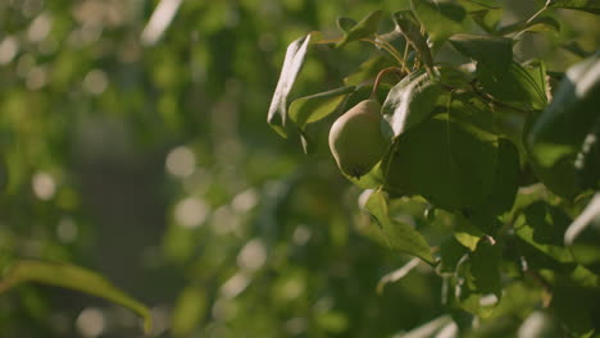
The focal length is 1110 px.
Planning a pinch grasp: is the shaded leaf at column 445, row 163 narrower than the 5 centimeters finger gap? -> no
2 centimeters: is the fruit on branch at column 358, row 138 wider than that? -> yes
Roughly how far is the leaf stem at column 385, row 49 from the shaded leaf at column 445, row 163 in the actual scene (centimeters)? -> 10.4 centimeters
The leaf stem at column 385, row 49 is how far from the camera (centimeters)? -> 72.9 centimeters
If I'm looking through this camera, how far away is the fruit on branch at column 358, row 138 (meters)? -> 0.659 meters
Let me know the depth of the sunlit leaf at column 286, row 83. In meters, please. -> 0.675 meters
